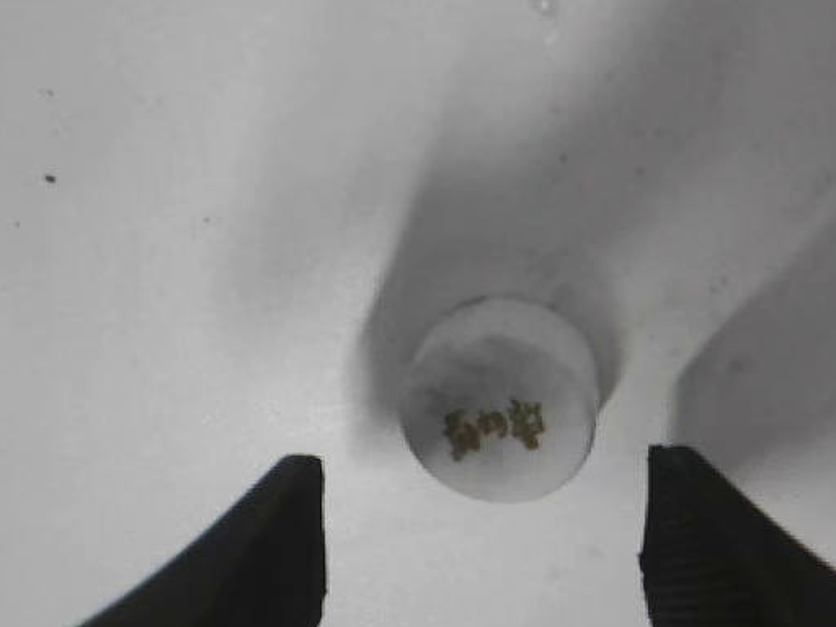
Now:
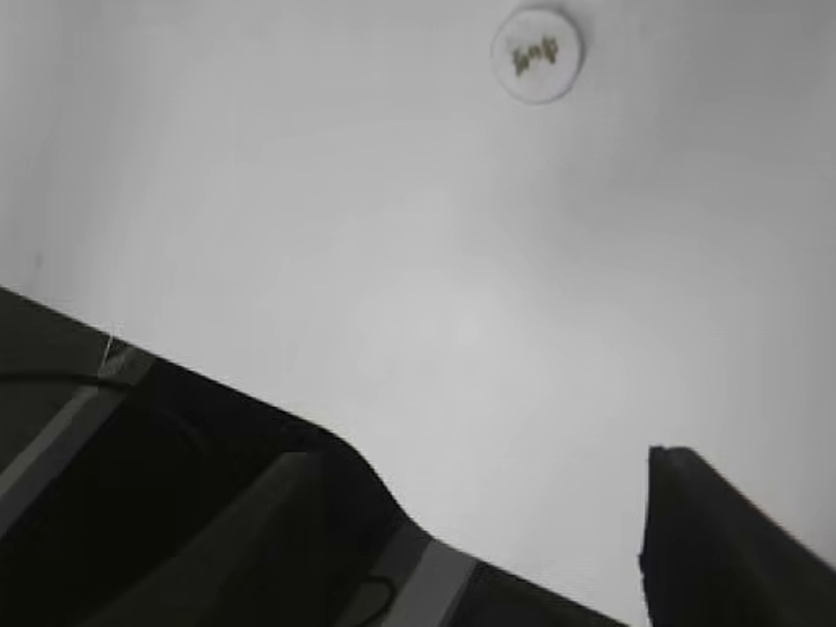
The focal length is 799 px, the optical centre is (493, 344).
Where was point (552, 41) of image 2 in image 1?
[533, 409]
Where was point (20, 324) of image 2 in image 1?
out of view
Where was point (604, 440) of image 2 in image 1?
out of view
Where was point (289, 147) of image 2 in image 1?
[30, 459]
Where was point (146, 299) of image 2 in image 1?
out of view
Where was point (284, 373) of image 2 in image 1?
out of view
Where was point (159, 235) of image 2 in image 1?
out of view
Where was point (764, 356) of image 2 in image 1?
out of view
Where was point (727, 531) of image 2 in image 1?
on the gripper
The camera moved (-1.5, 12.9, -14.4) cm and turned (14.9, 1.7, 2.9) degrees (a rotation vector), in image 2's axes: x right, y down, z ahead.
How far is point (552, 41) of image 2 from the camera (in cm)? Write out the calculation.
Match in image 1: (533, 409)
Lens distortion: small
Without the rotation = (533, 409) rotated by (-14.9, -1.7, -2.9) degrees = (520, 626)
Parallax in y = 626 - 41 = 585 px
Pixels from centre = 626 - 344 = 282 px
Depth = (focal length · move down - pixels from centre · move ahead) / parallax = (799 · 12.9 - 282 · (-14.4)) / 585 = (10307.1 - (-4060.8)) / 585 = 14367.9 / 585 = 24.6 cm
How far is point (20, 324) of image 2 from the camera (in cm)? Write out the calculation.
Match in image 1: out of view, so can't triangulate
Depth ≈ 106.0 cm
